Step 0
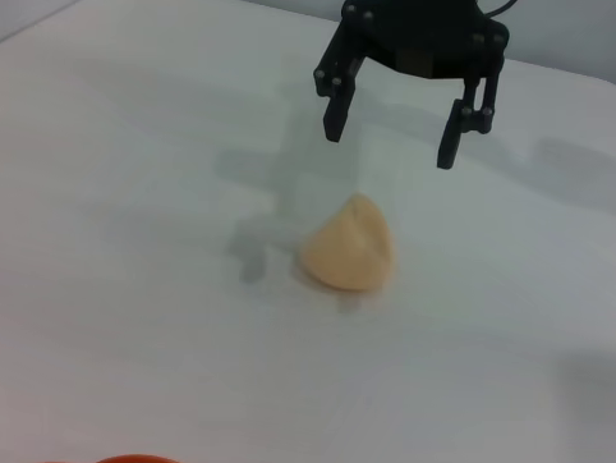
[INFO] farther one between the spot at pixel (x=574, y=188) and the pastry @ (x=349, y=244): the spot at pixel (x=574, y=188)
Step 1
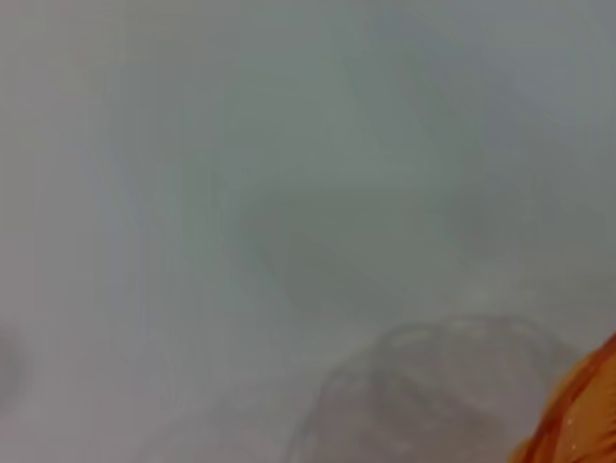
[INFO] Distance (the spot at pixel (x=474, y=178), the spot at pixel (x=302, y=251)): 10.2 cm
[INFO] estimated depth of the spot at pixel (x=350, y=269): 29.5 cm
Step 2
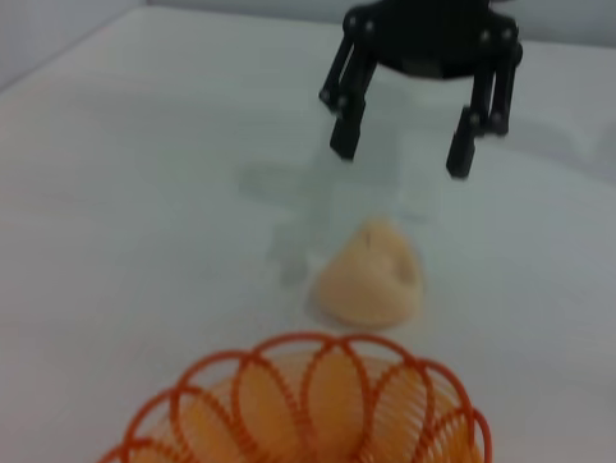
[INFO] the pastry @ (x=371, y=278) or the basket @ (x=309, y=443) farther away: the pastry
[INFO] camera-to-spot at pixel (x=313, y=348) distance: 35.5 cm
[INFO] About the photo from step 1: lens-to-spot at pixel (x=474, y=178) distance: 34.7 cm
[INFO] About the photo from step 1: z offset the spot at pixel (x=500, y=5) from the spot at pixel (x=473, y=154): 5.5 cm
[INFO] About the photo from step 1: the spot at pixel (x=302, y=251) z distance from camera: 28.8 cm
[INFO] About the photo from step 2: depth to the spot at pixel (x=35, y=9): 68.4 cm
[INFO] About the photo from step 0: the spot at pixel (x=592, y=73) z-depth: 88.1 cm
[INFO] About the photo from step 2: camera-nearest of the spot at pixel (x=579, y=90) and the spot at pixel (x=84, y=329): the spot at pixel (x=84, y=329)
